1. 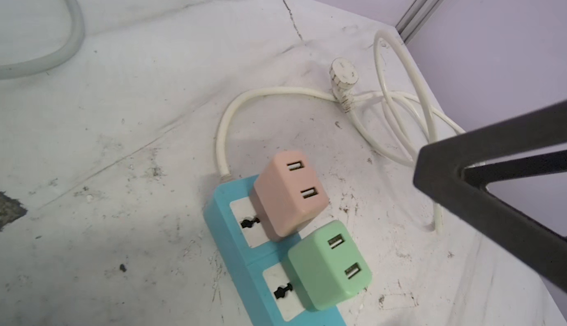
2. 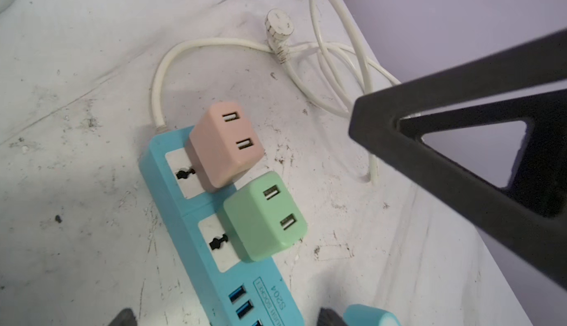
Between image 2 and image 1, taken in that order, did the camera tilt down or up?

up

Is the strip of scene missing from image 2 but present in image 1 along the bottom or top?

top

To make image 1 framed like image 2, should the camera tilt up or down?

down

